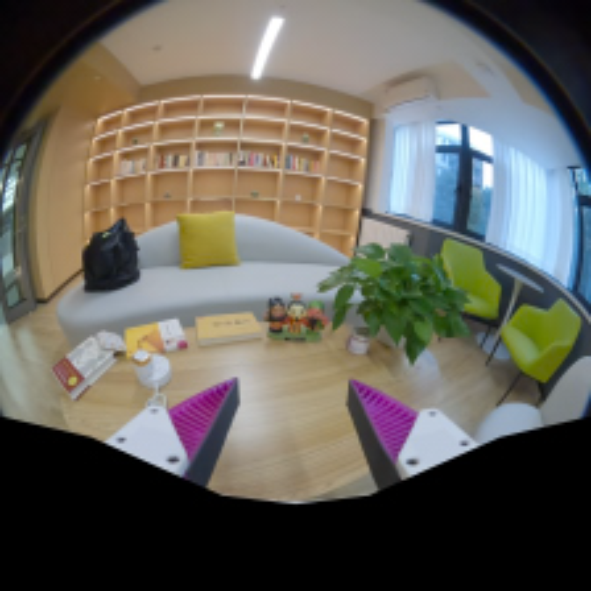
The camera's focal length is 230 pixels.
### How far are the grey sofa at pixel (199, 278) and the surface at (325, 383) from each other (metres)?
Roughly 0.95 metres

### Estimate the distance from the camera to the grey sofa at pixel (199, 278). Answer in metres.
Roughly 1.21 metres

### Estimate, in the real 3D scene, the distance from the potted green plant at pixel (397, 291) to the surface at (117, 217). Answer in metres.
Roughly 3.23 metres

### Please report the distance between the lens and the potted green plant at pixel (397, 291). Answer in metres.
Roughly 0.58 metres

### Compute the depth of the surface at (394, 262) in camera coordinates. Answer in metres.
Roughly 0.62 metres

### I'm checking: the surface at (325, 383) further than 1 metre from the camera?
No

